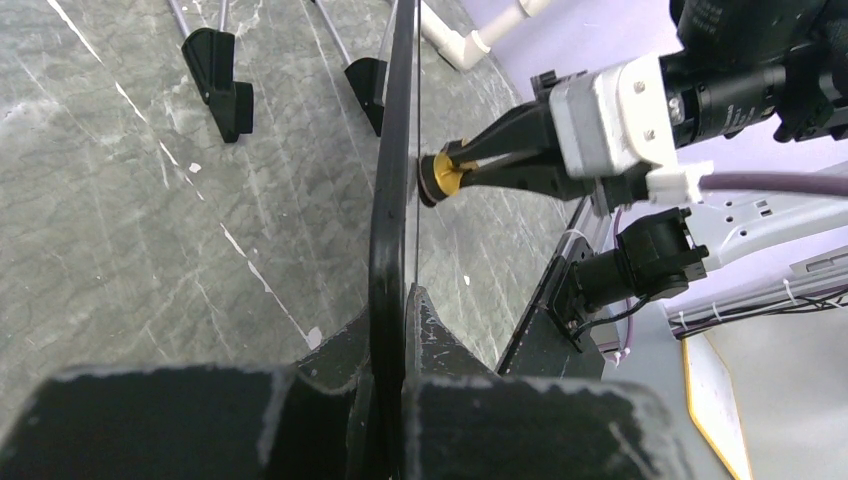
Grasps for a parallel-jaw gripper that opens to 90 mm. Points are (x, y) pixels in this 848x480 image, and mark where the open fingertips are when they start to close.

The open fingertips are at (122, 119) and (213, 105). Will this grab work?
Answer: No

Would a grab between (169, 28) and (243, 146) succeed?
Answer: Yes

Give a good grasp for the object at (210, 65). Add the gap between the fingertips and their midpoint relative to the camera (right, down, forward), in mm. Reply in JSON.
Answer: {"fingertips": [[175, 28], [251, 144]], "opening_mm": 89, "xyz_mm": [-136, -101, 278]}

